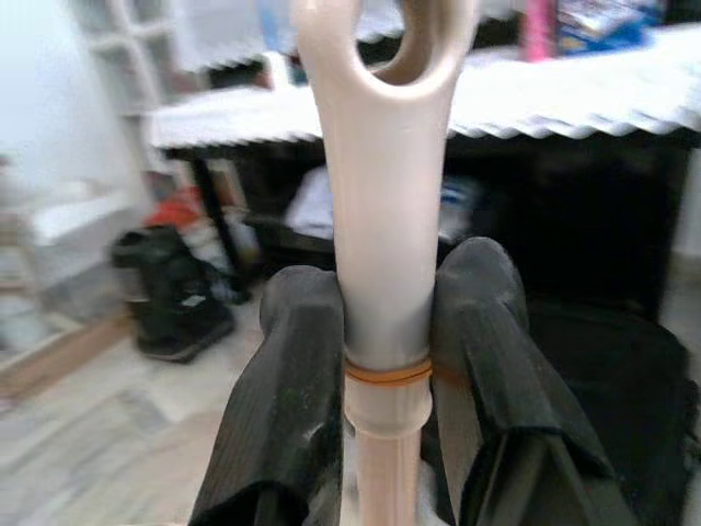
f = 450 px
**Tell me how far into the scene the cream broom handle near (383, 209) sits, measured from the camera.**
79 mm.

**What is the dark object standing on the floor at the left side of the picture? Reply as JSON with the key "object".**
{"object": "black bag"}

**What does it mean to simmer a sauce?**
cook it gently just below boiling

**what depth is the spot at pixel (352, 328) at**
93 mm.

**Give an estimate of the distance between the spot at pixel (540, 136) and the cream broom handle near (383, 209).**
812 mm.

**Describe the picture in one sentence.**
Two black gripper fingers hold a cream plastic handle with a hole near its top, in a blurry room with a pale floor and a dark table covered by a white cloth.

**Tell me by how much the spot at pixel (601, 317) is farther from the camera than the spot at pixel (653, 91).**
250 mm.

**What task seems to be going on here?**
gripping a long handle

